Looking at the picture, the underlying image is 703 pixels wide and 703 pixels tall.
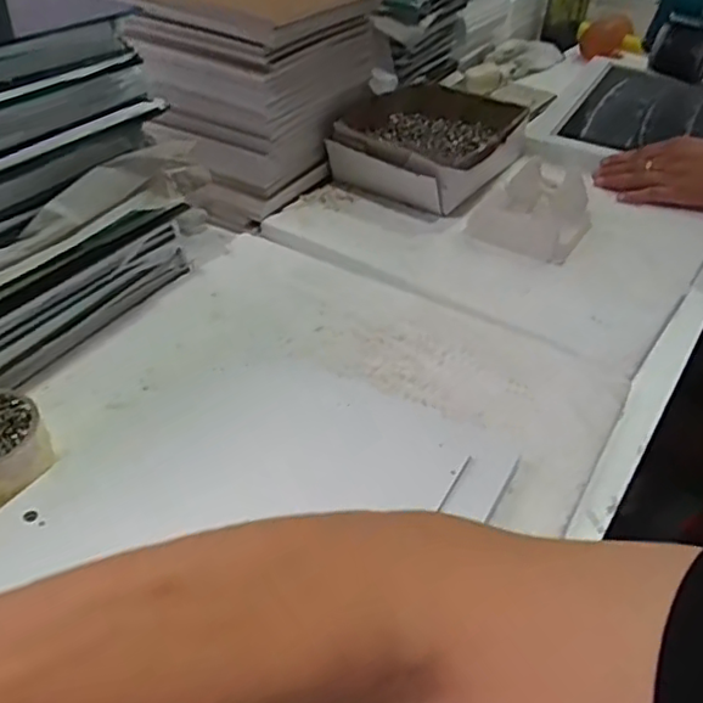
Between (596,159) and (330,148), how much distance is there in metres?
0.344

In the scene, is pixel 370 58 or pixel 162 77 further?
pixel 370 58

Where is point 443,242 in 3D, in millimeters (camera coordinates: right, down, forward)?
(97, -115, 779)

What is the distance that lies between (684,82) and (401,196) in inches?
22.05

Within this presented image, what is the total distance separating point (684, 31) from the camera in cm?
108.7

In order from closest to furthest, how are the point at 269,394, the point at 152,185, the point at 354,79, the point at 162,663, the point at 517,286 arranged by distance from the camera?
the point at 162,663 → the point at 269,394 → the point at 152,185 → the point at 517,286 → the point at 354,79

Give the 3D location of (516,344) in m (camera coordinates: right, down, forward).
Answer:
(0.144, -0.006, 0.644)

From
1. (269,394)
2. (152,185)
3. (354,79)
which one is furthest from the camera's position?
(354,79)

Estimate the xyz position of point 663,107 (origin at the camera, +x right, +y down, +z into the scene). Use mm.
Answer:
(474, -371, 1123)

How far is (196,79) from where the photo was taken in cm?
74.7

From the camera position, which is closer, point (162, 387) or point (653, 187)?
point (162, 387)

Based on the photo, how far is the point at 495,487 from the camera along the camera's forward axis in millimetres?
496

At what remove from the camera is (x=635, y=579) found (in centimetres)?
19.8

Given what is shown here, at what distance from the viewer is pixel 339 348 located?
624mm

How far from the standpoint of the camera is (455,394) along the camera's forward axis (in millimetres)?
585

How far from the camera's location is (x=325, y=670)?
212mm

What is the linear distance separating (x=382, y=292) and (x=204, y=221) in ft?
0.792

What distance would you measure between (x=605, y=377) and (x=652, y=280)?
18.9 centimetres

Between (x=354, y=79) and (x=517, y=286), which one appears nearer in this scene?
(x=517, y=286)

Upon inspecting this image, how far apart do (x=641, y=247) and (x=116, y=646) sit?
0.711 meters

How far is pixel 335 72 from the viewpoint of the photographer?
0.804 metres

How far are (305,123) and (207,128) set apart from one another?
105 mm

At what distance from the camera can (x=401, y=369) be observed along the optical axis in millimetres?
604
